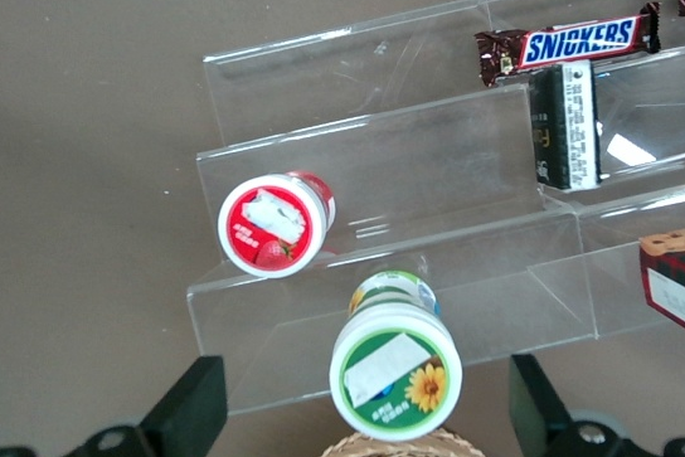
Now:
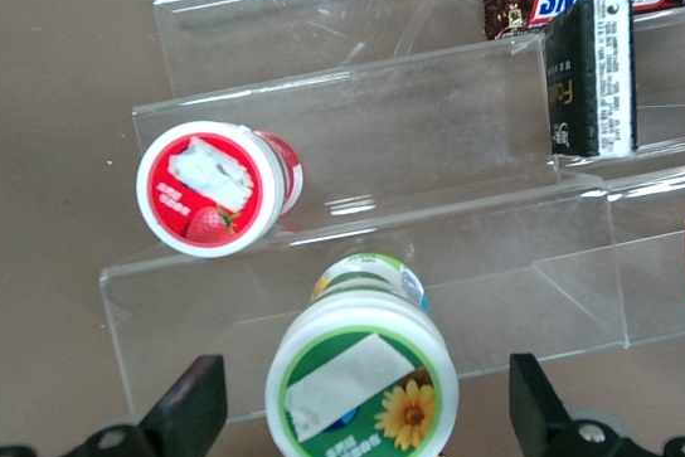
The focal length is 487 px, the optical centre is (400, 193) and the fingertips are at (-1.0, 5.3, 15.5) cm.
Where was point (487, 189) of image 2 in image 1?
[484, 213]
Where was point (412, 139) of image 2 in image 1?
[423, 173]
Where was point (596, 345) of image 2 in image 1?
[571, 337]
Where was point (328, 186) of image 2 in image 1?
[355, 213]
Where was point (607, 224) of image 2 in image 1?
[578, 243]
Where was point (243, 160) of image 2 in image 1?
[297, 205]
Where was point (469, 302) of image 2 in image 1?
[471, 306]
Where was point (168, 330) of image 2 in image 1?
[239, 332]
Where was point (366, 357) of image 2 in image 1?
[398, 349]
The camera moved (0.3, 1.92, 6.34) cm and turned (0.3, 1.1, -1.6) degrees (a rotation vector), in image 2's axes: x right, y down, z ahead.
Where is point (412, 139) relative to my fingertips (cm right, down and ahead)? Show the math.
Same point in image 1: (423, 173)
Lens distortion: small
With the camera's turn undone = (423, 173) rotated by (-0.3, -1.1, 1.6) degrees = (414, 176)
Disparity in y = 176 - 139 = 37 px
Pixels from centre = 176 - 193 = -17 px
Depth = (focal length * move down - pixels from centre * move ahead) / disparity = (487 * 1.92 - (-17) * 6.34) / 37 = (935.04 - (-107.78)) / 37 = 1042.82 / 37 = 28.2 cm
Right of the camera = (x - centre x) * depth / focal length = (412 - 400) * 28.2 / 487 = 0.7 cm
Down from the camera = (y - centre y) * depth / focal length = (139 - 193) * 28.2 / 487 = -3.1 cm
Offset = (right, down, depth) - fingertips = (0.7, -3.1, 28.2) - (-1.0, 5.3, 15.5) = (1.7, -8.4, 12.7) cm
Would the fingertips close on that exact spot? no
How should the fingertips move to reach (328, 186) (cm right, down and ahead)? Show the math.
Same point in image 1: (355, 213)
Lens distortion: small
With the camera's turn undone = (355, 213) rotated by (-0.3, -1.1, 1.6) degrees = (345, 214)
Disparity in y = 214 - 186 = 28 px
Pixels from centre = 214 - 193 = 21 px
Depth = (focal length * move down - pixels from centre * move ahead) / disparity = (487 * 1.92 - 21 * 6.34) / 28 = (935.04 - 133.14) / 28 = 801.9 / 28 = 28.6 cm
Right of the camera = (x - centre x) * depth / focal length = (328 - 400) * 28.6 / 487 = -4.2 cm
Down from the camera = (y - centre y) * depth / focal length = (186 - 193) * 28.6 / 487 = -0.4 cm
Offset = (right, down, depth) - fingertips = (-4.2, -0.4, 28.6) - (-1.0, 5.3, 15.5) = (-3.2, -5.7, 13.1) cm
Would the fingertips close on that exact spot? no
